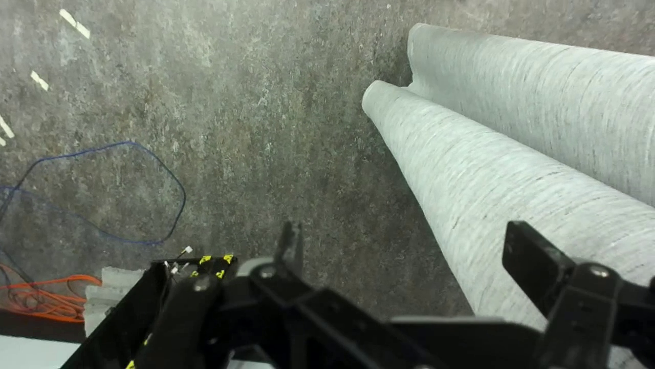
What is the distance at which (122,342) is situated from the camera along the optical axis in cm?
136.2

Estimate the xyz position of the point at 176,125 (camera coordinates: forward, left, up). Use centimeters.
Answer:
(154.4, 62.7, 24.6)

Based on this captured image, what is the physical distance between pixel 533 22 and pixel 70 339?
7.481 ft

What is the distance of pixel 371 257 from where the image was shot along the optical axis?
1.67 meters

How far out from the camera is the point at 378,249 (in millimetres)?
1659

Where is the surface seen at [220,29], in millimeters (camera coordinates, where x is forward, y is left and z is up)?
(1406, 406, 582)

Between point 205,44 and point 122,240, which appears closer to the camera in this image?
point 205,44

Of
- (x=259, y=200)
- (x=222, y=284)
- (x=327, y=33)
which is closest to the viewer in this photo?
(x=222, y=284)

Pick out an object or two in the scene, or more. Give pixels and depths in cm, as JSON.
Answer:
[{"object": "floor", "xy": [256, 128], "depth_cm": 152.0}]

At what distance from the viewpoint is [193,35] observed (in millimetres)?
1421

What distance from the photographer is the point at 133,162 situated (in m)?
1.61

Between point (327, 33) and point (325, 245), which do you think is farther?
point (325, 245)

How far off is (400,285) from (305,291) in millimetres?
1697

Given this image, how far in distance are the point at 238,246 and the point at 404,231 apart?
0.75 metres

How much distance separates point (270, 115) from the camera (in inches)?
58.89

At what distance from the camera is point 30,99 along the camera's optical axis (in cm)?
155.8

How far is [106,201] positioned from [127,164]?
0.21 meters

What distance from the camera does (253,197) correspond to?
1.62m
